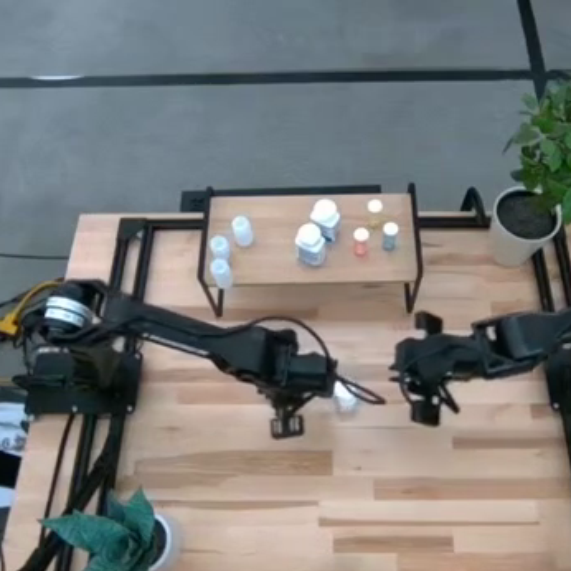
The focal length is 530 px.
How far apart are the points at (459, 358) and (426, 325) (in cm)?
15.3
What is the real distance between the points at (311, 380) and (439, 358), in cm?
19.1
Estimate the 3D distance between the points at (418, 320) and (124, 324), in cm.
44.7
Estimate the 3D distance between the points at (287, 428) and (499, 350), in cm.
36.2
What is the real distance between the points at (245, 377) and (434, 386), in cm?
31.2
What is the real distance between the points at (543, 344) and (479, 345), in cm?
8.3
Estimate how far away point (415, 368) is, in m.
0.77
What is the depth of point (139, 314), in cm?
67.3
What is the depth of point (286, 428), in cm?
86.4
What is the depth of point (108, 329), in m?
0.66
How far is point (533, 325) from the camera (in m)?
0.71
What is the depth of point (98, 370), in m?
0.88
